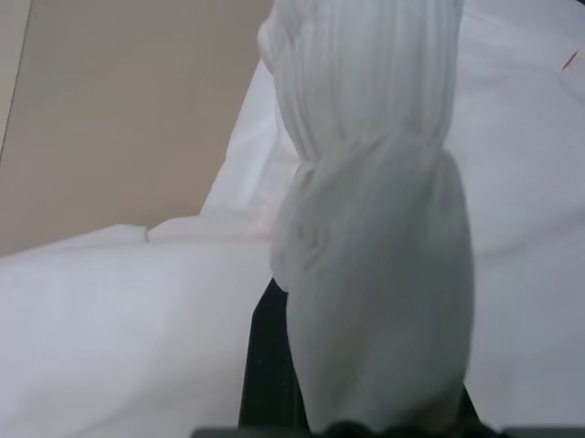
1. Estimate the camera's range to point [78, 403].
13.9 cm
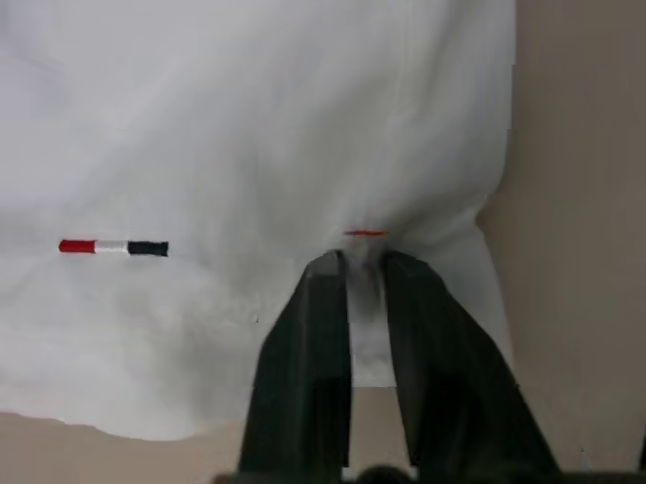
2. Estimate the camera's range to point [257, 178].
8.9 cm
